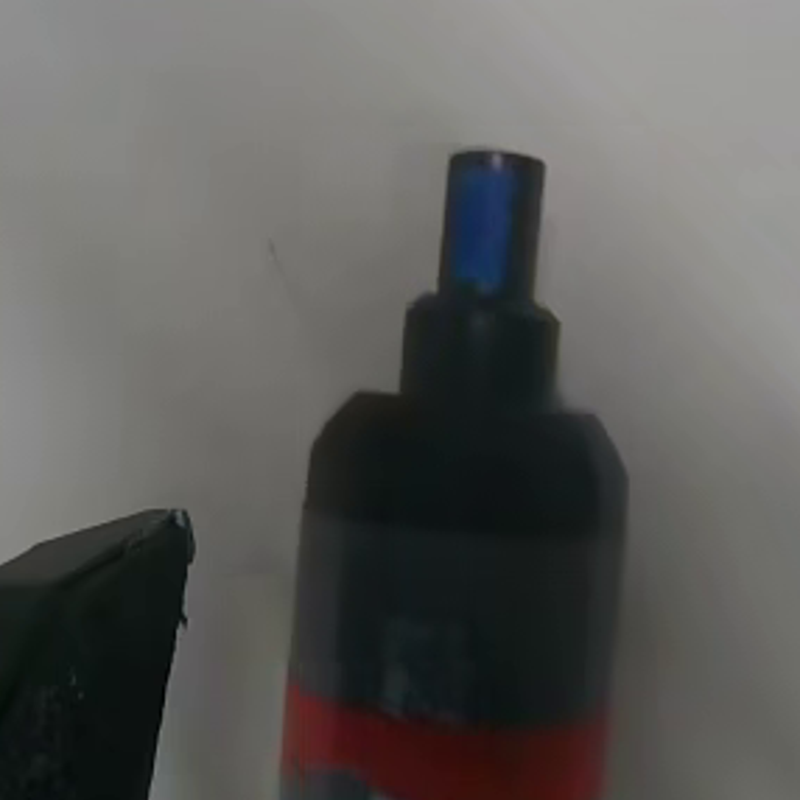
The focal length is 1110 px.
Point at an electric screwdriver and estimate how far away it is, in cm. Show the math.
Pixel: (451, 695)
Edges: (292, 629), (616, 632)
Apparent size = sqrt((616 - 292)**2 + (632 - 629)**2) = 324 px
True size ~ 3.2 cm
Distance from the camera = focal length * true size / apparent size = 1110 * 3.2 / 324 = 11.0 cm
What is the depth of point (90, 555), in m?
0.085
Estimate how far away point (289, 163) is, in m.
0.131
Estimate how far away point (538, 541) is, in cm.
10.3
